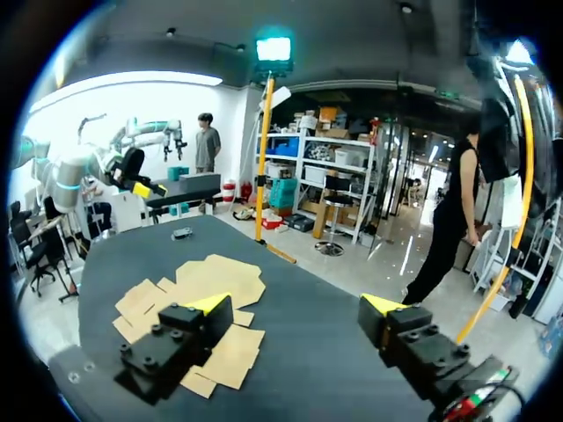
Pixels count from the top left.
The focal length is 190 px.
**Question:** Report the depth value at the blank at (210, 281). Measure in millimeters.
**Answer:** 447 millimeters.

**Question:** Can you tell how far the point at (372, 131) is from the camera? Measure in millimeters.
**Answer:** 2003 millimeters.

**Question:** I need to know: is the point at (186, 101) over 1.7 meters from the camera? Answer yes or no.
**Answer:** Yes.

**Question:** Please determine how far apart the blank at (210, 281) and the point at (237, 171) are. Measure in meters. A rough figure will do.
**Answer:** 3.51 meters.

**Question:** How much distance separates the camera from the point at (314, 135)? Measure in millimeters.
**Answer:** 2737 millimeters.

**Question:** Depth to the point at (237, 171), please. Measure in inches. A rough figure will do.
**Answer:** 141 inches.

